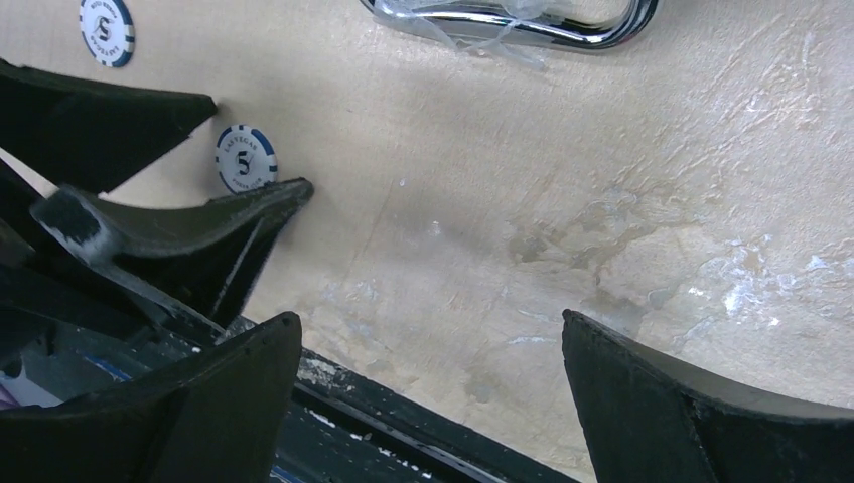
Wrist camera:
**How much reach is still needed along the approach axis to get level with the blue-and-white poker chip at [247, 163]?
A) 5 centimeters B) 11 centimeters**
B)

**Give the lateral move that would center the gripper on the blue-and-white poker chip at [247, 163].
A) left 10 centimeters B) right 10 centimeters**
A)

